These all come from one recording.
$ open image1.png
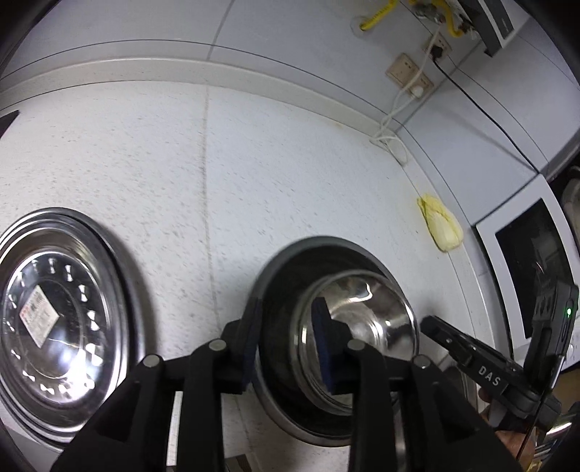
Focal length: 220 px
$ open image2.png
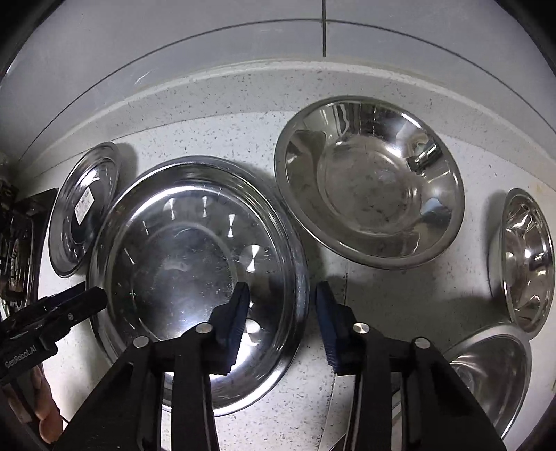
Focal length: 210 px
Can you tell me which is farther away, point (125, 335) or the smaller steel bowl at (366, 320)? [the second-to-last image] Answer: the smaller steel bowl at (366, 320)
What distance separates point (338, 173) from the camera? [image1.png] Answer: 14.2 in
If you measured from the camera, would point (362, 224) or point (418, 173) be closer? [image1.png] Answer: point (362, 224)
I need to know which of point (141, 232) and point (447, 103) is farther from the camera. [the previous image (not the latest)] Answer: point (447, 103)
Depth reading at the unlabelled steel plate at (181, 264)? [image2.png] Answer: 5.6 in
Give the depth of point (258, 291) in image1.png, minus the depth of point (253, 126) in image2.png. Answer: -1.3 in
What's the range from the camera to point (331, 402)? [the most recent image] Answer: 4.2 in
